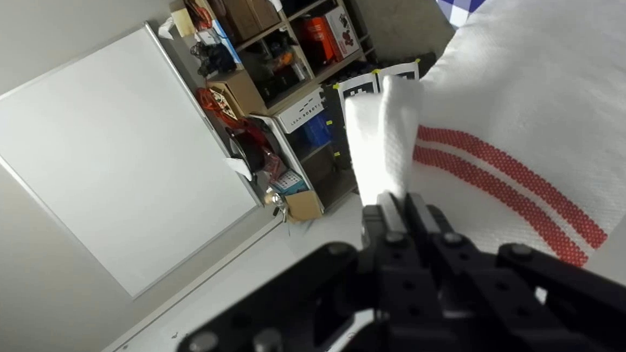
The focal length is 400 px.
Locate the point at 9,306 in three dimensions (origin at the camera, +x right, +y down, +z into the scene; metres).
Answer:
(-1.709, 0.736, 2.295)

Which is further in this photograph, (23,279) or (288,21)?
(23,279)

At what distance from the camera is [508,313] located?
0.290 ft

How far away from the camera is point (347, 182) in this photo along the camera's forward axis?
95.89 inches

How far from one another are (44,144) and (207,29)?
1.063 metres

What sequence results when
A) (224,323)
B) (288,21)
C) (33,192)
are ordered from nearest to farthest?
(224,323) < (288,21) < (33,192)

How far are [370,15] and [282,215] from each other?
1329 mm

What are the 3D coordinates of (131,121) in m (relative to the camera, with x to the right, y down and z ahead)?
(-1.037, -0.315, 2.306)

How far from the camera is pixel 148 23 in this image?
2240 millimetres

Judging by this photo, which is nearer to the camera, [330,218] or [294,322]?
[294,322]

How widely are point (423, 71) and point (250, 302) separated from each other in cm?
209.3

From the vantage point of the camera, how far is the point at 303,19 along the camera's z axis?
210.5 cm

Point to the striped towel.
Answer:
(530, 100)

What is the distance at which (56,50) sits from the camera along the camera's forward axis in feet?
6.911

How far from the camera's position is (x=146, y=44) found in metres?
2.256

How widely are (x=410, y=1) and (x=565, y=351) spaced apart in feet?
6.835

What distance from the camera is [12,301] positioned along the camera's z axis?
2.294m

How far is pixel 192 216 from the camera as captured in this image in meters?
2.595
